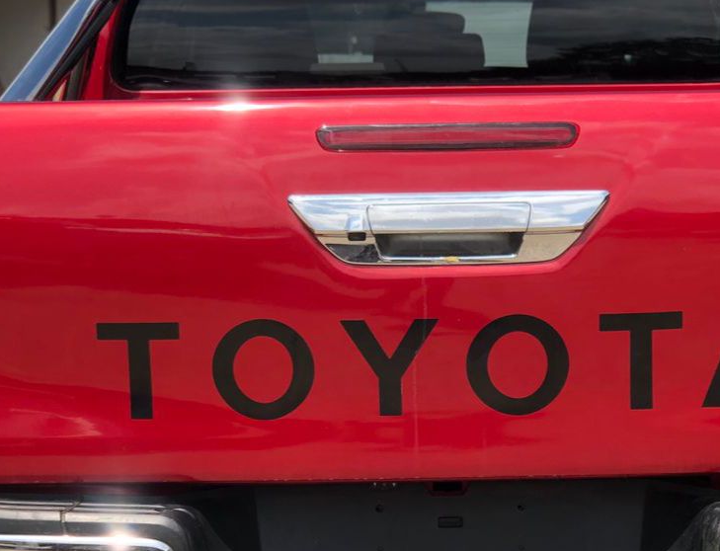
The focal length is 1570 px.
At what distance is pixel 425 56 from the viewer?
3945 millimetres

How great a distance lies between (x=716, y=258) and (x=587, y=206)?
239mm

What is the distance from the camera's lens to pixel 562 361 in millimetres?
2686

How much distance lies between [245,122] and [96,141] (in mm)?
257

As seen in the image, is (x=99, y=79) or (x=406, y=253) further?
(x=99, y=79)

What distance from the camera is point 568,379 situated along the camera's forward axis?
2.69 meters

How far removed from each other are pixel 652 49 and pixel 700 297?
138cm

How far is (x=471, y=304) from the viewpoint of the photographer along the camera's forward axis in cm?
266

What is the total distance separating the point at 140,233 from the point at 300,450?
0.46 metres

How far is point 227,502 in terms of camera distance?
286 cm

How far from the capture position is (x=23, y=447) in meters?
2.75

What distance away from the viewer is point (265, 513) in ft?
9.37

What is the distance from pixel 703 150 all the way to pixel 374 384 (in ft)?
2.27

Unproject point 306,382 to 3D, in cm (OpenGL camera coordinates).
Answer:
(-9, -18, -271)

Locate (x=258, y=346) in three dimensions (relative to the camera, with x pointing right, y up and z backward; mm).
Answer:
(-174, -121, -2706)

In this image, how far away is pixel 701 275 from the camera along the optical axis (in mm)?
2667

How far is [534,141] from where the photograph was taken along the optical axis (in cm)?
269

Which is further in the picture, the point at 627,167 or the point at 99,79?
the point at 99,79

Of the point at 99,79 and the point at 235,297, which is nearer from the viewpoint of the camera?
the point at 235,297

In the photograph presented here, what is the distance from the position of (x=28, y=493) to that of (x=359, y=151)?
832 mm

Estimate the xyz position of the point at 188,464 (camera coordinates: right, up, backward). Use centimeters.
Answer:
(-30, -33, -274)
